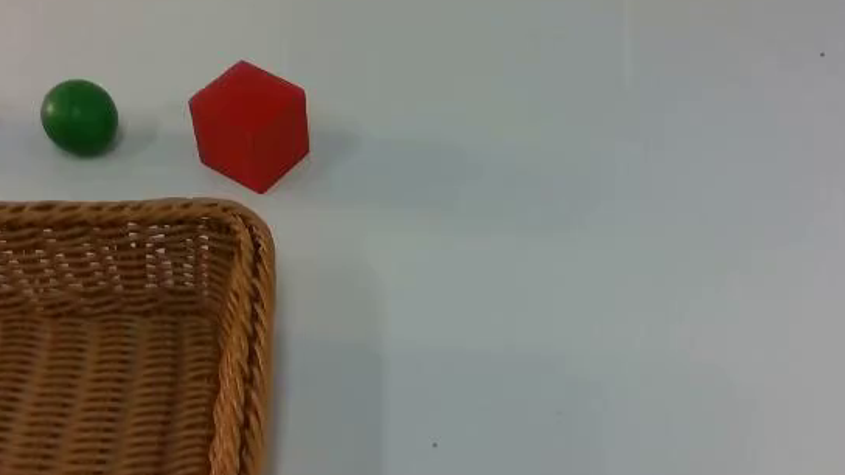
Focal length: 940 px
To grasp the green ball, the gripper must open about 4 cm.
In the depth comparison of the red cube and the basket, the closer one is the basket.
